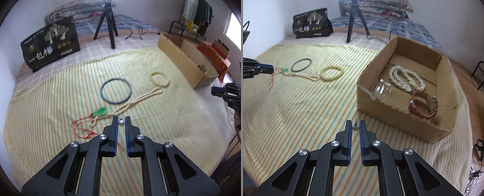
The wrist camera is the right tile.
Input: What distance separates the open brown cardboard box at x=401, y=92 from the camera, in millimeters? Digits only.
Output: 211
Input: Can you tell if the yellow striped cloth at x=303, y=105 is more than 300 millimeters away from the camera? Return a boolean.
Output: False
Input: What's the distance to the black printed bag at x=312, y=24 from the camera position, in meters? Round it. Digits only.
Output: 0.38
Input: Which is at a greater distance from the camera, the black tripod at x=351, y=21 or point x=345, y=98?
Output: black tripod at x=351, y=21
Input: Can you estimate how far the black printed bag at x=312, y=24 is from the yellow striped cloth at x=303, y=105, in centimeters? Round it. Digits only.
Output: 45
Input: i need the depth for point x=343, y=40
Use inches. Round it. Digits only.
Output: 15
